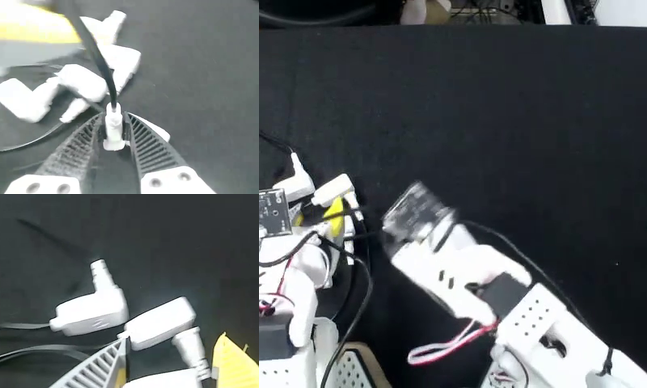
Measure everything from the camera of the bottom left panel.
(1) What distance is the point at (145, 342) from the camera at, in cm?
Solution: Looks like 21.4cm.
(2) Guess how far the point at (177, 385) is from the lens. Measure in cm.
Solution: It's roughly 19.0cm from the lens.
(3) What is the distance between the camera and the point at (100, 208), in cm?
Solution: 32.9cm, roughly.
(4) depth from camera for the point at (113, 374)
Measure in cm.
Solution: It's roughly 10.2cm from the lens.
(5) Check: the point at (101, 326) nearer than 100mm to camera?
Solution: No
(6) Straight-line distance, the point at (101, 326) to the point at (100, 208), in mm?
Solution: Roughly 158mm in a straight line.
